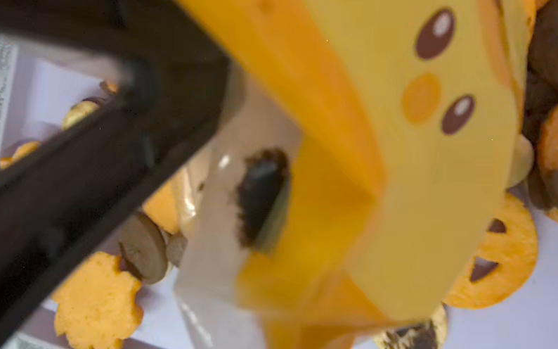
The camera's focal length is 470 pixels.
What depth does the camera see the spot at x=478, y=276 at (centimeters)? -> Approx. 18.5 cm
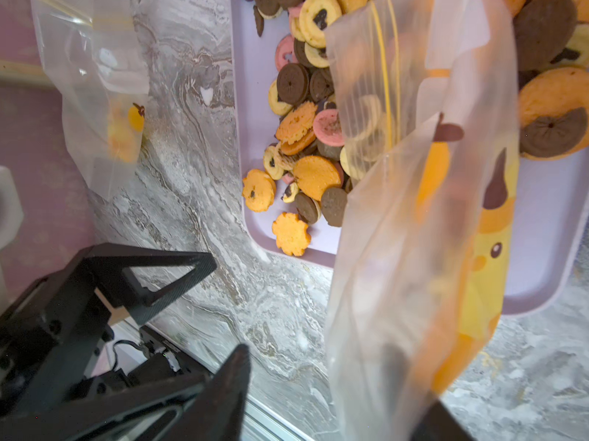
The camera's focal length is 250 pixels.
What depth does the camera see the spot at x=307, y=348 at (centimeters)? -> Approx. 29.7 cm
